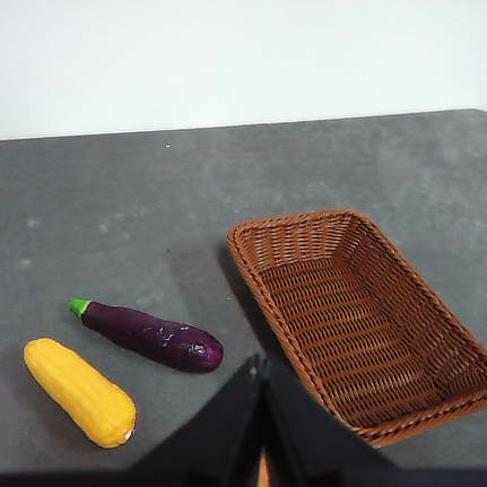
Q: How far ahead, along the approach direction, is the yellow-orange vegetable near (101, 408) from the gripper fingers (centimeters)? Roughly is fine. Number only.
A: 24
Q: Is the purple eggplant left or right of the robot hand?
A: left
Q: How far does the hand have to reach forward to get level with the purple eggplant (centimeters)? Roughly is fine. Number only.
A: 32
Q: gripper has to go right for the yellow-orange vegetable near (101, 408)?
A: no
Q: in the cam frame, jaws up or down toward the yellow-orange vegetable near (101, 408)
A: down
